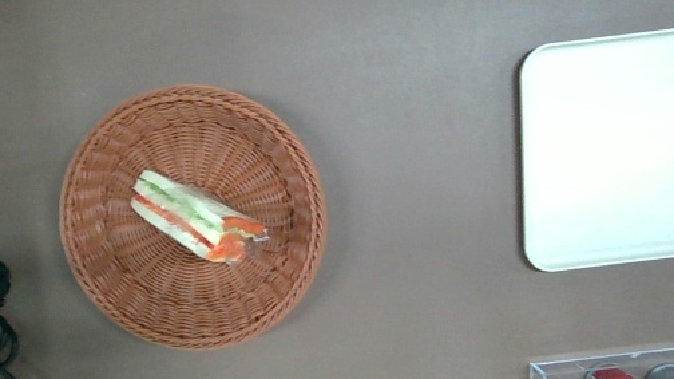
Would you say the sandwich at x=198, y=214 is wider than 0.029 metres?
yes
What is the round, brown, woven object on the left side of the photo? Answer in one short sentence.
It is a wicker-style basket.
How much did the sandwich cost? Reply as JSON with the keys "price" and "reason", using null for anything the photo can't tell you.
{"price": null, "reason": "The photo does not show what the sandwich cost."}
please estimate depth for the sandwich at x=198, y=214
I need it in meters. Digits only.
0.515
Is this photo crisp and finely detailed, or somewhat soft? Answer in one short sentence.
The photo is somewhat soft, with little fine detail.
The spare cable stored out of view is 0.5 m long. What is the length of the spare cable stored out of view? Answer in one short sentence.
The spare cable is 0.5 m long.
